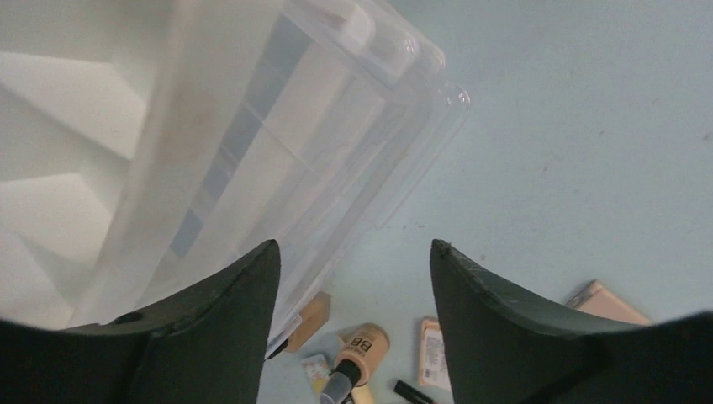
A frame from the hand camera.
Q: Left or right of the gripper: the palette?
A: right
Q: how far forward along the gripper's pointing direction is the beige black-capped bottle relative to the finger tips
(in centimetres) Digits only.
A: 2.8
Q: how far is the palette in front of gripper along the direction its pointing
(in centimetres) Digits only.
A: 2.4
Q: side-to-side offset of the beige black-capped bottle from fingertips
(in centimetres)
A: 0.7 to the right
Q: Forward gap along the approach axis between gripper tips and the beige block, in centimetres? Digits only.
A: 5.6
